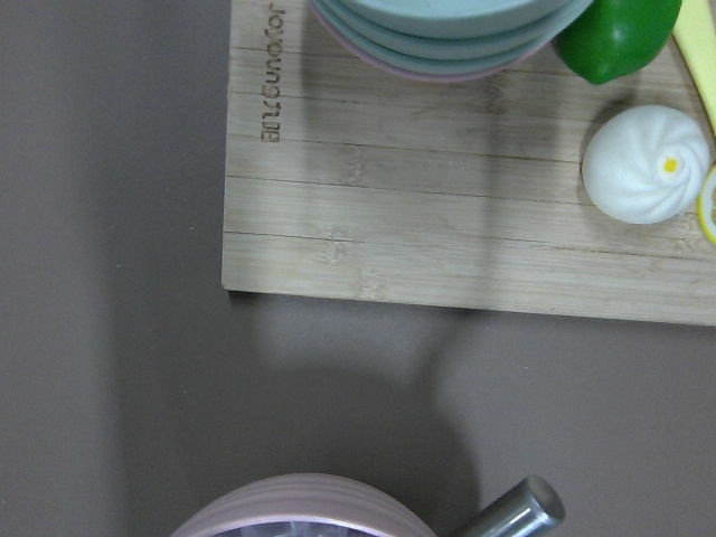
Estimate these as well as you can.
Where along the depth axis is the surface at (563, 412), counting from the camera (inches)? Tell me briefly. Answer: Maybe 12.6 inches.
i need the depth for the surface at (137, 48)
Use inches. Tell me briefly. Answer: Estimated at 11.4 inches.
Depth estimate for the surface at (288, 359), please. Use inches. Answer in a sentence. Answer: The camera is 12.5 inches from the surface at (288, 359).
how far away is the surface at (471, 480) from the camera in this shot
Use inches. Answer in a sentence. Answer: That's 12.9 inches.
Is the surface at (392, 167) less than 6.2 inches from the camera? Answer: no
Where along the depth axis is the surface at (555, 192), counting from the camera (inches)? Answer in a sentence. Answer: It's about 11.3 inches away.
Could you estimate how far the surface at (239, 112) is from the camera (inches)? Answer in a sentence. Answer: It's 11.1 inches away.
